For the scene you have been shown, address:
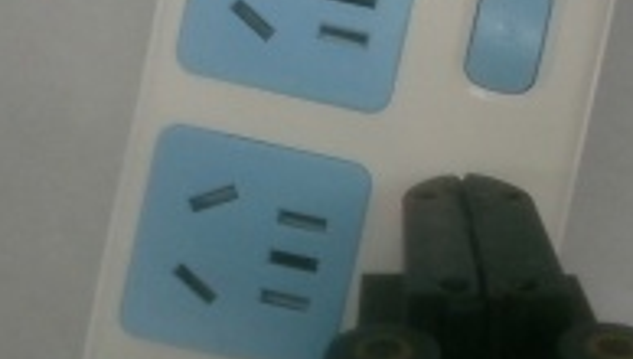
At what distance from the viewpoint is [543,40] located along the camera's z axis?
0.354 ft

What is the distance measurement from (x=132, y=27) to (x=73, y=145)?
2.6 centimetres

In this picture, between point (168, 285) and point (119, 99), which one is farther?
point (119, 99)

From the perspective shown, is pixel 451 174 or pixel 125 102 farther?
pixel 125 102

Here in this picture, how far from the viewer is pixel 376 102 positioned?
0.361ft

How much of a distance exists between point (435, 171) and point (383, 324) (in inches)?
1.53

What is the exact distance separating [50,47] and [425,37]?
7.8cm

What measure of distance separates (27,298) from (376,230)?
0.077m

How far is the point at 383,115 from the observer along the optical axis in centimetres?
11.0

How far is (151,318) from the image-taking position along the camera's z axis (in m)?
0.114

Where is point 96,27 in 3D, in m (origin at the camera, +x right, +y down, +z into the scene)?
(-0.043, -0.030, 0.145)

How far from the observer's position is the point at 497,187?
110 mm

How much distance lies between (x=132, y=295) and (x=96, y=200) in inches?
1.46

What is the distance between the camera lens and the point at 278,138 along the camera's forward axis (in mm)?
112

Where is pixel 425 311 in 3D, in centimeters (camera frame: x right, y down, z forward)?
(1.2, 1.4, 7.6)

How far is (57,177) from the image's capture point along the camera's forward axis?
14.6cm

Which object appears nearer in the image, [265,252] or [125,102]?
[265,252]

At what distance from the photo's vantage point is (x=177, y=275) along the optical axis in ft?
0.371

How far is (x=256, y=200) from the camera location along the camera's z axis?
0.367ft

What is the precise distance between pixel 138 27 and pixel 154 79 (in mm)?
34

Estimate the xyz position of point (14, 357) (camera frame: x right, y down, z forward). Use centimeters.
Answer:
(-5.9, 3.5, 14.7)
